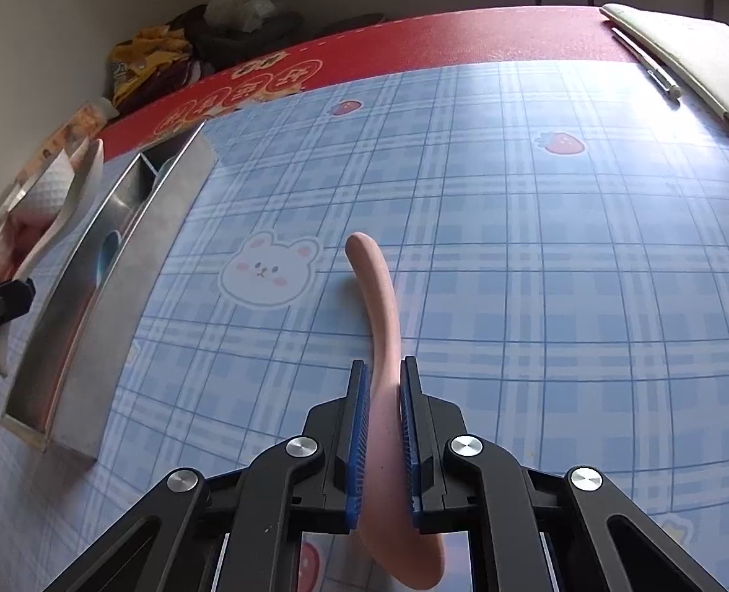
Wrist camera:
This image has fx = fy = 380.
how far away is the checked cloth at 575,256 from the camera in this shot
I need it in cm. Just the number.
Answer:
15.1
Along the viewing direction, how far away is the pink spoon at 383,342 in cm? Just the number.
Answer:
14.1
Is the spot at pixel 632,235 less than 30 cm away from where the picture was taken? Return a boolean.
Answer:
True
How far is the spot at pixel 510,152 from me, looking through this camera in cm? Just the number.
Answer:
20.2
